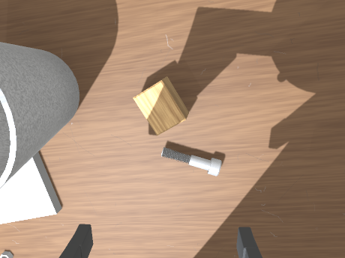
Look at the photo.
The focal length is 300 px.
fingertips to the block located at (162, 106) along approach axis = 5.9 centimetres
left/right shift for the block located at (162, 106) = Left 0.4 centimetres
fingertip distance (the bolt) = 7.0 centimetres
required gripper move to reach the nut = Left 15.8 centimetres, then down 10.3 centimetres, then forward 9.0 centimetres
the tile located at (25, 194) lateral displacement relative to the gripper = Left 12.1 centimetres
